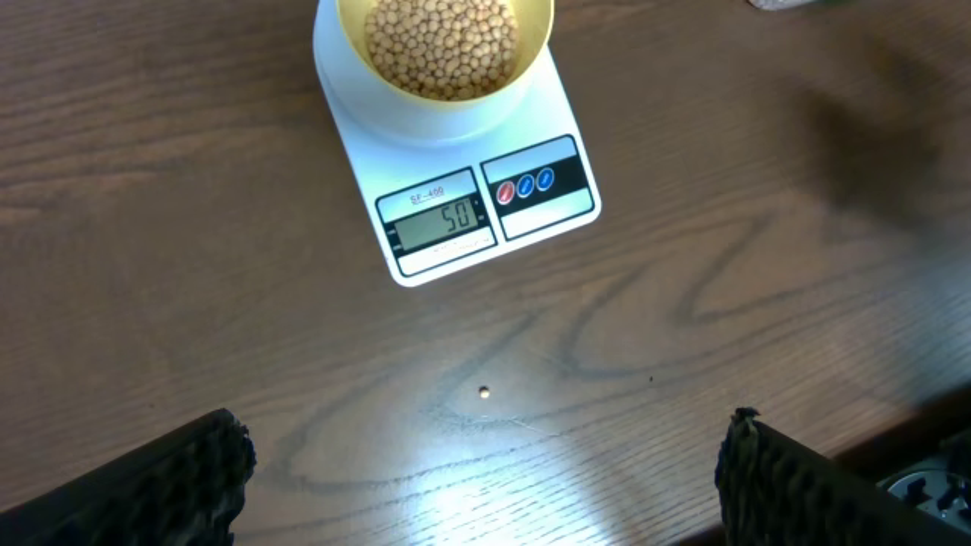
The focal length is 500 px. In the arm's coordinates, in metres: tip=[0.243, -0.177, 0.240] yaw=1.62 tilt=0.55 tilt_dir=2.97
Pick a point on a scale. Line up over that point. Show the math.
Scale: pixel (477, 184)
Going straight down, the gripper lands at: (440, 350)
Gap right in the image ≈ 0.022 m
Gap up in the image ≈ 0.111 m
Image right, in the arm's axes = (cos(yaw), sin(yaw)) = (cos(1.62), sin(1.62)) = (-0.049, 0.999)
Image up, in the arm's axes = (-sin(yaw), cos(yaw)) = (-0.999, -0.049)
Move = gap right * image right + gap up * image up = 0.022 * (-0.049, 0.999) + 0.111 * (-0.999, -0.049) = (-0.112, 0.017) m
Target = tip + move = (0.243, -0.177) + (-0.112, 0.017) = (0.131, -0.160) m
Length of the move = sqrt((-0.112)^2 + 0.017^2) = 0.113 m
Lined up before moving (within 0.02 m)? 0.113 >= 0.02, so no
